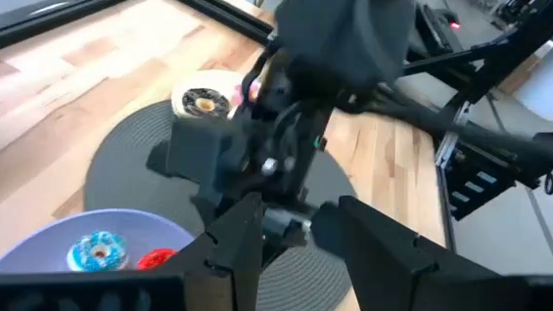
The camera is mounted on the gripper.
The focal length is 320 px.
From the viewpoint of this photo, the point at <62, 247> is 0.30 m away.
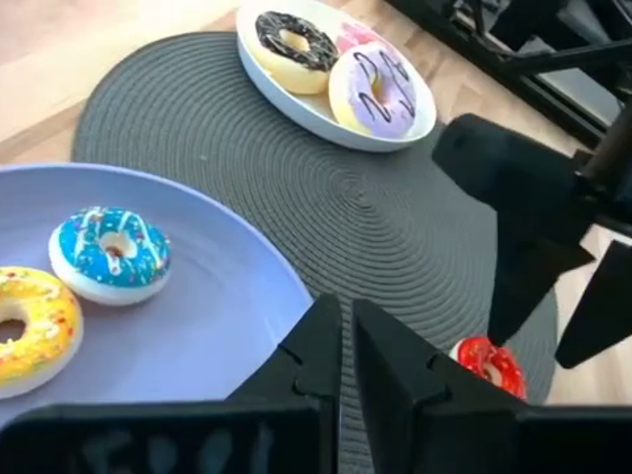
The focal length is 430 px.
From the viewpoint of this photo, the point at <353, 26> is 0.40 m away.
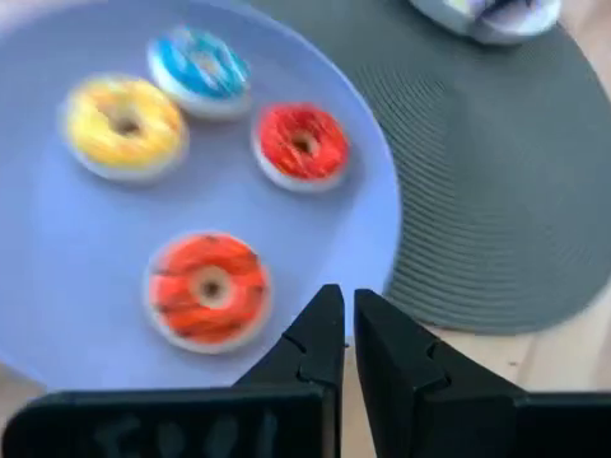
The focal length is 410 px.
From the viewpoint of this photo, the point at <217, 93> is 0.20 m away.
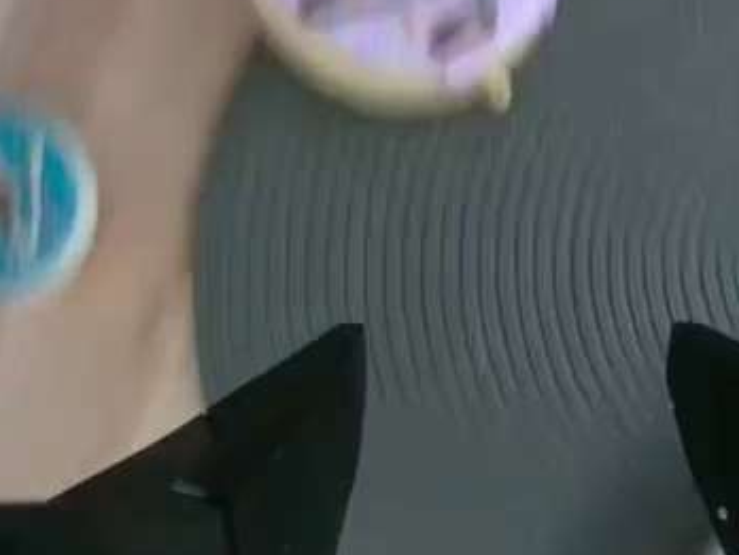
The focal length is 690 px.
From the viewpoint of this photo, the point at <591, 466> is 0.19 m away.
